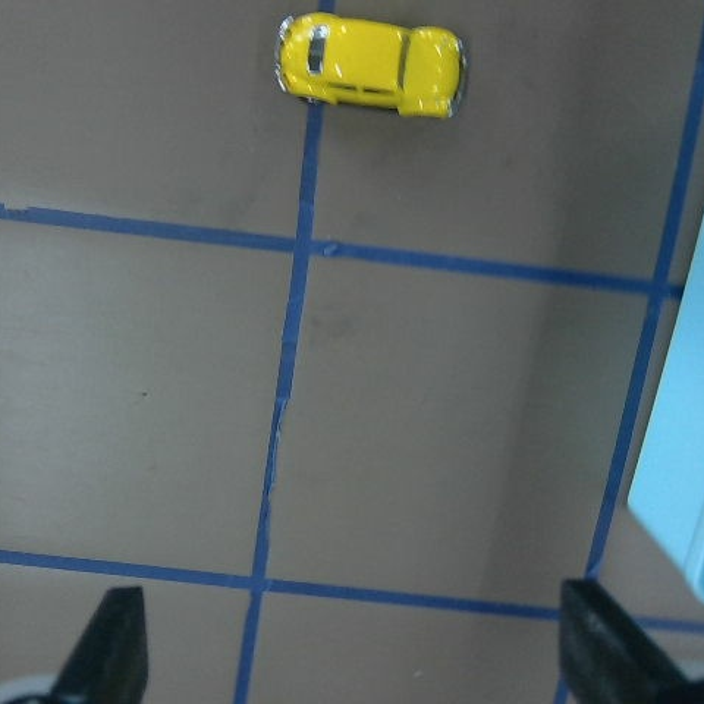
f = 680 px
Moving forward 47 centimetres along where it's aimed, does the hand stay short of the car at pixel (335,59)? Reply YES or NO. NO
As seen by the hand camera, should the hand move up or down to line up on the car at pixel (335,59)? The gripper should go up.
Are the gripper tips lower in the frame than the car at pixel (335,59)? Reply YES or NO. YES.
